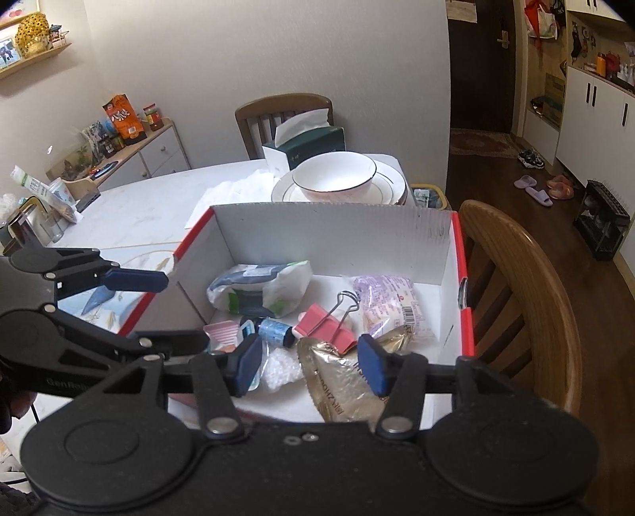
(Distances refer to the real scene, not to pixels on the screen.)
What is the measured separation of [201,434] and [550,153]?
2795 mm

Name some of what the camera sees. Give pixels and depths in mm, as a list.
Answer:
- red-edged cardboard box [333, 237]: 327 mm
- gold packet [341, 381]: 226 mm
- pink binder clip [324, 327]: 268 mm
- worktop [151, 206]: 624 mm

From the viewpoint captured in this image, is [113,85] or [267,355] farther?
[113,85]

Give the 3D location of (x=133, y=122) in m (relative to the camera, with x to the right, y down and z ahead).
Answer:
(-0.811, -0.682, 1.048)

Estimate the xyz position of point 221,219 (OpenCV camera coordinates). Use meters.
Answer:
(-0.111, -0.064, 0.351)

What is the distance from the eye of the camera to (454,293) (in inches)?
8.93

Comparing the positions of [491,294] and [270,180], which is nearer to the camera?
[491,294]

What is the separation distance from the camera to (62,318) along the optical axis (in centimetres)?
11.7

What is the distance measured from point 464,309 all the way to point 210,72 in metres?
1.369

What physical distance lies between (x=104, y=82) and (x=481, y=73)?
292.1 centimetres

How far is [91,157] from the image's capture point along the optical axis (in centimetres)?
98.7

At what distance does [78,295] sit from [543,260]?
76.4cm

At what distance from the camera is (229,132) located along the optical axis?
1269mm

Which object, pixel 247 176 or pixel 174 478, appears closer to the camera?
pixel 174 478

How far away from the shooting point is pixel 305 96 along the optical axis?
1035mm

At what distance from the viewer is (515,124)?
6.981 ft

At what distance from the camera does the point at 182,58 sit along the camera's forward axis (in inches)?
39.00

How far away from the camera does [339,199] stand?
0.364 meters
